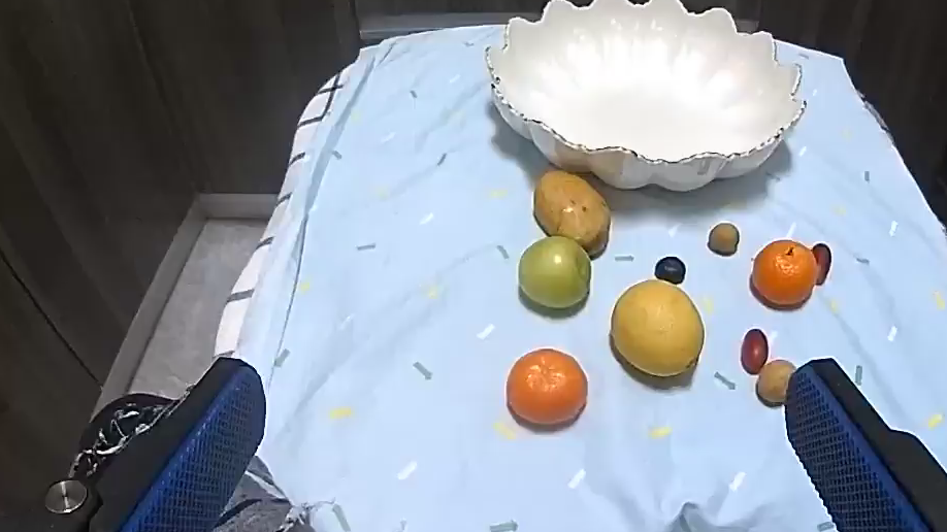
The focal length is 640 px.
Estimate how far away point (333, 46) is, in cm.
89.3
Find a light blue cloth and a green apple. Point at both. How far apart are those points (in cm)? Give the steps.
Light blue cloth: pixel (386, 327), depth ≈ 39.9 cm
Green apple: pixel (552, 271), depth ≈ 39.7 cm
Offset in the image plane ≈ 11.4 cm
Depth offset = 39.9 − 39.7 = 0.2 cm
Total distance = √(offset in the image plane² + depth offset²) = √(11.4² + 0.2²) = 11.4 cm
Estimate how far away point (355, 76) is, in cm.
63.2
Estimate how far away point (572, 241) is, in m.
0.412
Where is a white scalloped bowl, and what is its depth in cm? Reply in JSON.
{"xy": [626, 94], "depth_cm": 61.2}
